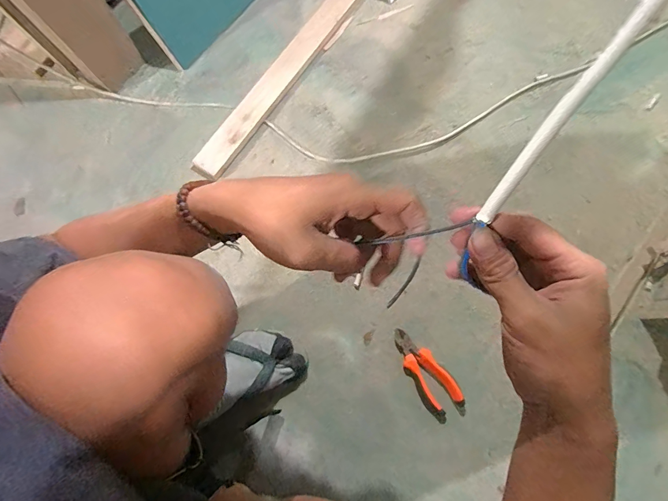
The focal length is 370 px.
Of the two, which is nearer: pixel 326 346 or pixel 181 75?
pixel 326 346

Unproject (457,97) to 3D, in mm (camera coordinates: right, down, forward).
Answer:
(261, -321, 754)

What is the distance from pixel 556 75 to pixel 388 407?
2.466 feet

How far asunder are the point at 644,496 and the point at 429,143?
69.3 cm

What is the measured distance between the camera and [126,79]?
2.581ft

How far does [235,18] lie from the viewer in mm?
806

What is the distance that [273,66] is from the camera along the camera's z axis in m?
0.76

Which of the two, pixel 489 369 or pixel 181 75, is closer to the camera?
pixel 489 369

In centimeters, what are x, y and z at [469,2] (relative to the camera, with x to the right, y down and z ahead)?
(30.9, -56.3, 80.8)

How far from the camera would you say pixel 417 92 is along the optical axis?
75.5 cm

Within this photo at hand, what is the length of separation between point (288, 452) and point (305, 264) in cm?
49.2

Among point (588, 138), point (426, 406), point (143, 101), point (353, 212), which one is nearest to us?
point (353, 212)

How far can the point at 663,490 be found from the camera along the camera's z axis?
0.57m

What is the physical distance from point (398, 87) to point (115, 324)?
2.387ft

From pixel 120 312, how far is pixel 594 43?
3.240 feet

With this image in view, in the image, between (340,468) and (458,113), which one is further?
(458,113)

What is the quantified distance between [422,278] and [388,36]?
1.780 feet

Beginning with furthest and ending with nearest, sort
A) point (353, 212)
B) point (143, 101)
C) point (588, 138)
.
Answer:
point (143, 101) > point (588, 138) > point (353, 212)

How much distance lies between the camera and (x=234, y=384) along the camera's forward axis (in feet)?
1.92

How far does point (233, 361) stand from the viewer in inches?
23.84

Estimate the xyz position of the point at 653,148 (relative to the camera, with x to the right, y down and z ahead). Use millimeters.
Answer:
(641, -205, 705)

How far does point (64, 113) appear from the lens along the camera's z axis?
2.702ft

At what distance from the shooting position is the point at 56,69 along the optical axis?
803mm
